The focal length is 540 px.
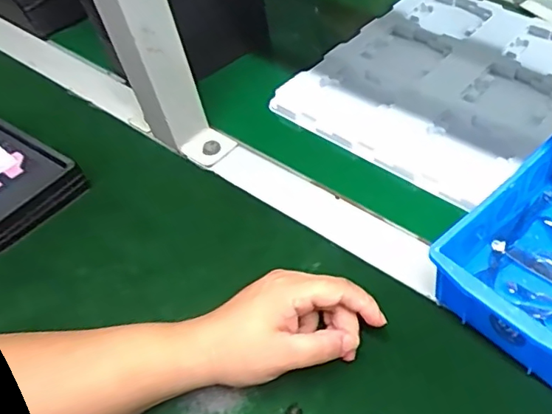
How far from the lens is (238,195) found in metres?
0.524

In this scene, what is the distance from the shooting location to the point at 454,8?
0.681m

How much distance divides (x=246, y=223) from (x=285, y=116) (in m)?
0.143

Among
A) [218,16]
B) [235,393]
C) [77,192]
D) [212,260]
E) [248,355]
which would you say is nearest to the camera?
[248,355]

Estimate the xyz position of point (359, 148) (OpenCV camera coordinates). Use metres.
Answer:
(0.085, -0.058, 0.535)

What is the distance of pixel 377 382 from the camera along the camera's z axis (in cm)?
38.1

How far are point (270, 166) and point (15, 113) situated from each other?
0.930 ft

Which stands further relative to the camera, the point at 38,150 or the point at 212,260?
the point at 38,150

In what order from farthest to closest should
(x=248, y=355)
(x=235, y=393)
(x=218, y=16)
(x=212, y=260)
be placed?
(x=218, y=16) > (x=212, y=260) > (x=235, y=393) > (x=248, y=355)

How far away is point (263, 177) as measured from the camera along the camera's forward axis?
0.578 m

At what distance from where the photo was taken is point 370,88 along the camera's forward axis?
0.595 meters

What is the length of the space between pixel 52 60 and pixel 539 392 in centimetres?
67.0

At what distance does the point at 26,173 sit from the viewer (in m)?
0.569

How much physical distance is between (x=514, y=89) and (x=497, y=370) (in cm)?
32.8

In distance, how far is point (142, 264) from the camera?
48.3 centimetres

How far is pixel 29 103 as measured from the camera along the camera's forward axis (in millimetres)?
662

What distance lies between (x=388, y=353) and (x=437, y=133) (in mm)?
242

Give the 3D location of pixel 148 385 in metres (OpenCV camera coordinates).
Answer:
(-0.072, 0.108, 0.366)

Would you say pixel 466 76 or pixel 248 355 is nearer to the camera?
pixel 248 355

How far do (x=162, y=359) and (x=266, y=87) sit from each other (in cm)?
38.7

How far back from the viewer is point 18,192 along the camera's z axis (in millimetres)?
546

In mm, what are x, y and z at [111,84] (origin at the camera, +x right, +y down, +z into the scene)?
(-182, -144, 685)
